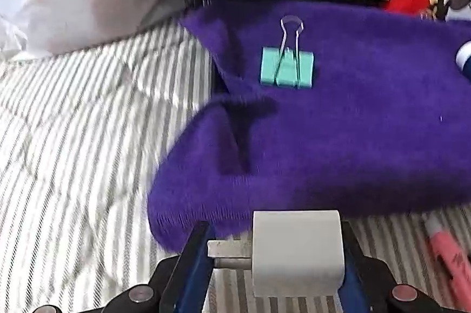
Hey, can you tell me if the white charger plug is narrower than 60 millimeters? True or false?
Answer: True.
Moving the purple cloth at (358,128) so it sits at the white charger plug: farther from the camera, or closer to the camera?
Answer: Closer.
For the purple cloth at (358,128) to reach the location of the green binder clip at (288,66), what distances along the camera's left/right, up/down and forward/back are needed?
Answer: Left: 51 millimeters, then up: 50 millimeters, then forward: 17 millimeters.
